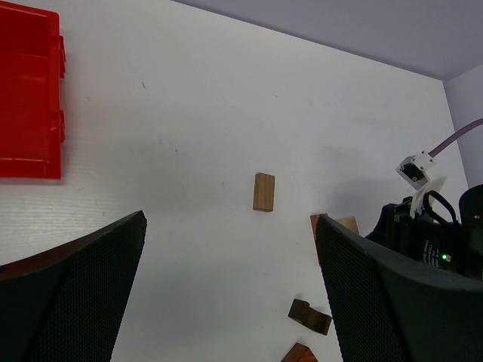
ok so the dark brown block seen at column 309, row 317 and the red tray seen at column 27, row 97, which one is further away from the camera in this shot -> dark brown block
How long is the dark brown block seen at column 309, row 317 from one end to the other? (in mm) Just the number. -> 66
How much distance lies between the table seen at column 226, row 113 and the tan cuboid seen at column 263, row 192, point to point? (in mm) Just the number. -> 146
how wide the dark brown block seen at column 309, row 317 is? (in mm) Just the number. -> 29
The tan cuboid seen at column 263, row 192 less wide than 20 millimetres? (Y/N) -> N
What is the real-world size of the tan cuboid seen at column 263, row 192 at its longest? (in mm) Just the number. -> 62
